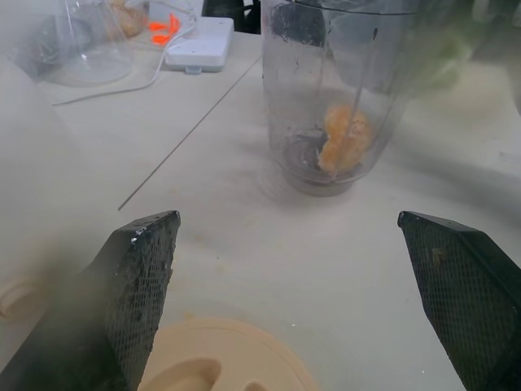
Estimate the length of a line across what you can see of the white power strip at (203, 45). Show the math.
True size ≈ 8.8 cm
Endpoints: (172, 45), (229, 45)
Size in the image = 229 − 172 = 57 px
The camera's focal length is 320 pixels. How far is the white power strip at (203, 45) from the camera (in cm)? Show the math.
Distance = focal length × true size / size in the image = 320 × 8.8 / 57 = 49.4 cm
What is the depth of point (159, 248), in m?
0.082
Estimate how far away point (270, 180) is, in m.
0.311
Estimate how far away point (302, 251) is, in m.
0.250
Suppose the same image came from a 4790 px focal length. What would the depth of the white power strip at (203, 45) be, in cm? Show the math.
Distance = focal length × true size / size in the image = 4790 × 8.8 / 57 = 739.5 cm
